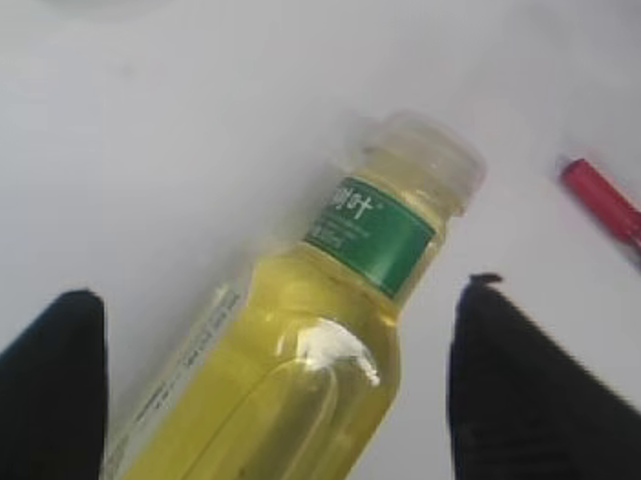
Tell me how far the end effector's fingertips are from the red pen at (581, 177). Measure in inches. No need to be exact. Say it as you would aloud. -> Ten inches.
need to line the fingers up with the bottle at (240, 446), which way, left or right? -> Left.
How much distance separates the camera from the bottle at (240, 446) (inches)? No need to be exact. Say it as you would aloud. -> Eleven inches.
